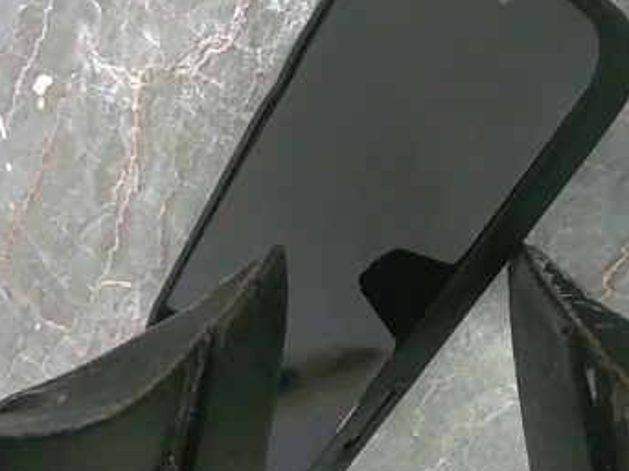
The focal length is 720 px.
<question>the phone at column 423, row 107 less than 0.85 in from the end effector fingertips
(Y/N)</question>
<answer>N.</answer>
